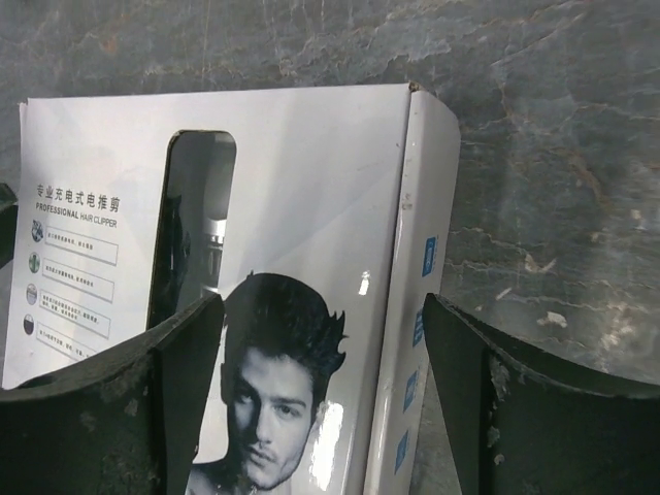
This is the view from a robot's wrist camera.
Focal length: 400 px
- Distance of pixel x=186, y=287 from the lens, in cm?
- roughly 19.1cm
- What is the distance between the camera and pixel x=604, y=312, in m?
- roughly 0.163m
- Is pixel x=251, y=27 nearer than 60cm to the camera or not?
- yes
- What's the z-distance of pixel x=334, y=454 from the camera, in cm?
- roughly 14.8cm
